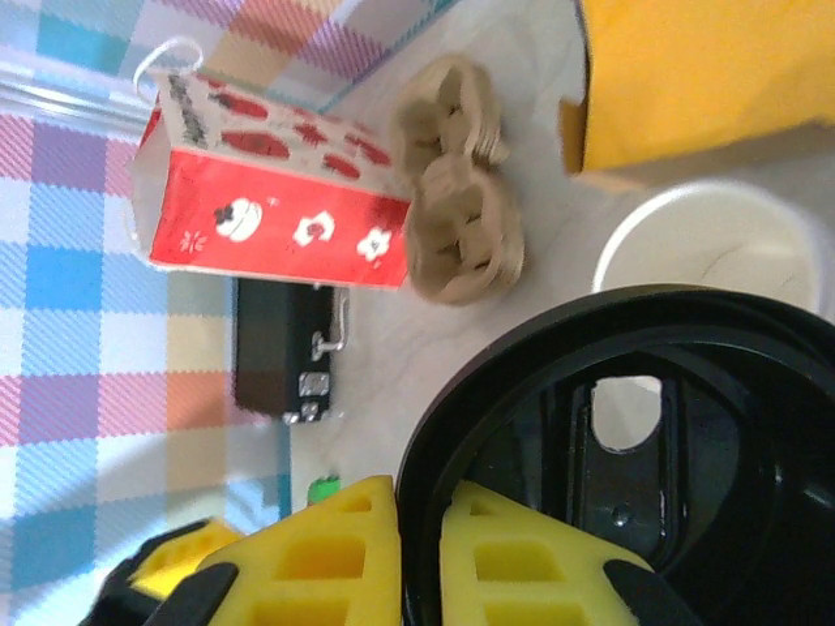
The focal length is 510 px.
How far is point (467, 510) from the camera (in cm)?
7.8
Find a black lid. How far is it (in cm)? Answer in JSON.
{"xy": [744, 444], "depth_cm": 10.4}
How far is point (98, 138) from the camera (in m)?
0.75
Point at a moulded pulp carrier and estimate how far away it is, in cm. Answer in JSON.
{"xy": [457, 196], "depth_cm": 44.0}
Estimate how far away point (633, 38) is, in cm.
34.5
